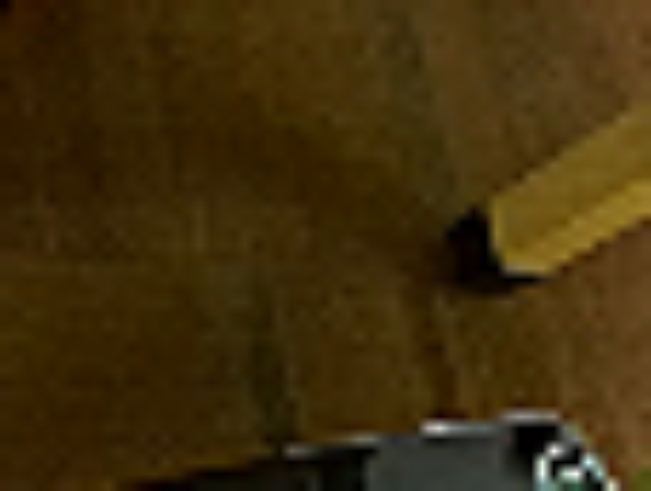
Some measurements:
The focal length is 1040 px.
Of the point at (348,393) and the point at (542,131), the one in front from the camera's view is the point at (348,393).
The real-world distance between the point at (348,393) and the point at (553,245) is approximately 28 cm.
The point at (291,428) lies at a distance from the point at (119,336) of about 19 cm.
